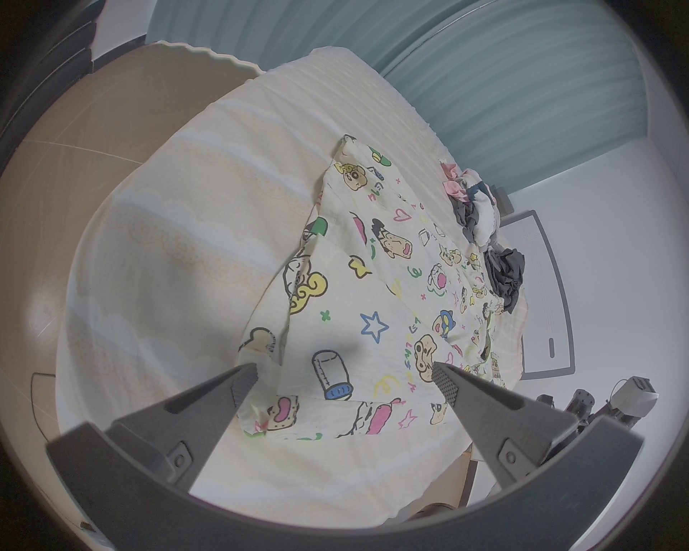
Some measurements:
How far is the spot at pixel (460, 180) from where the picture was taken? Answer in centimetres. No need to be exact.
It's roughly 55 cm from the lens.

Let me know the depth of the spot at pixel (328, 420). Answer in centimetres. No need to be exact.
The spot at pixel (328, 420) sits about 9 cm away.

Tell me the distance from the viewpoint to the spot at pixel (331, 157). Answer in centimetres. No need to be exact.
The spot at pixel (331, 157) sits about 21 cm away.

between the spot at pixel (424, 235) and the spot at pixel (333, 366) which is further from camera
The spot at pixel (424, 235).

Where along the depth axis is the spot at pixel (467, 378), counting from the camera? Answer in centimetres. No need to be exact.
About 6 cm from the camera.

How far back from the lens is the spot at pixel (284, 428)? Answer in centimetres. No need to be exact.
About 8 cm.

